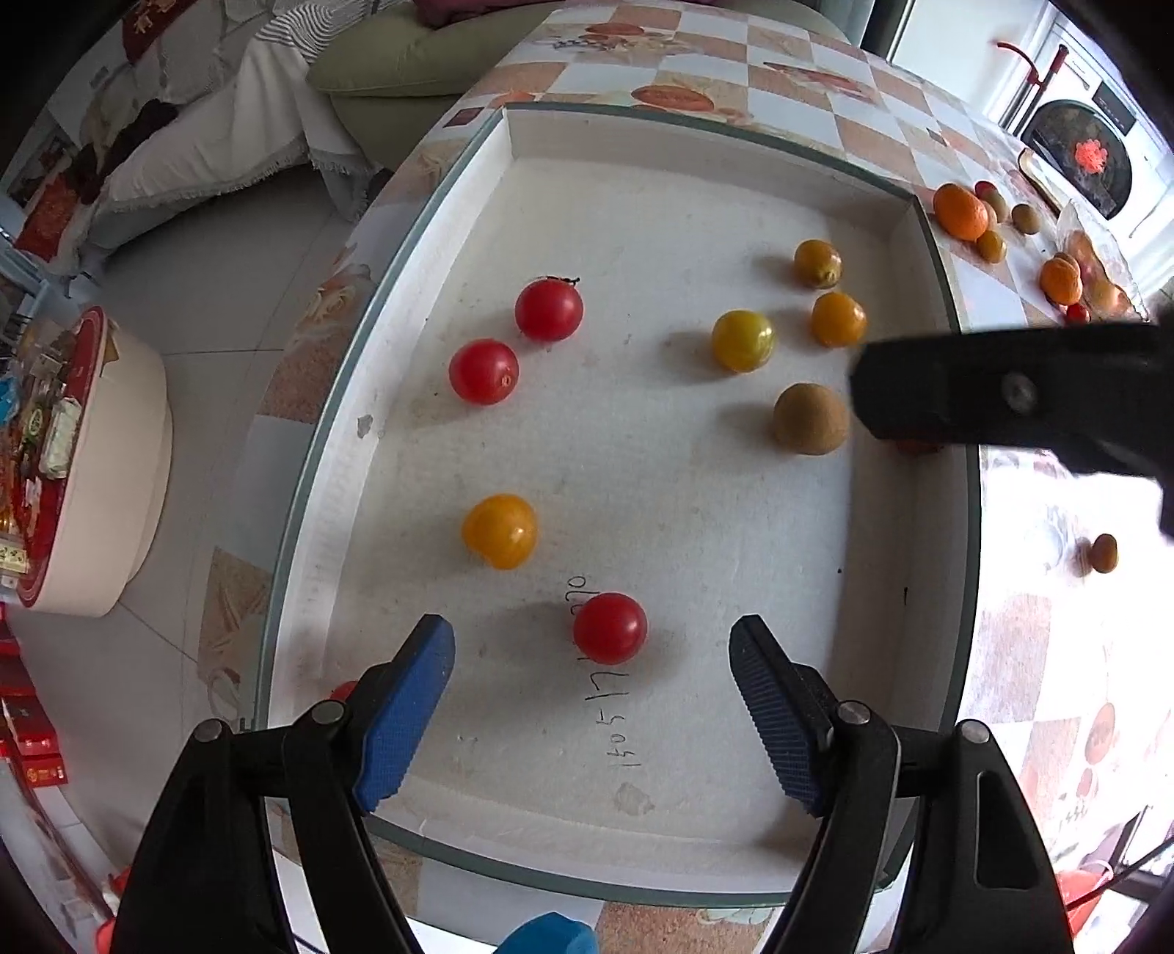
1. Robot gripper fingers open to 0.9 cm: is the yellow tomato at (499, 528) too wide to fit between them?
Yes.
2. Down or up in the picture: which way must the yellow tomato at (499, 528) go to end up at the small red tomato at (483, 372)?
up
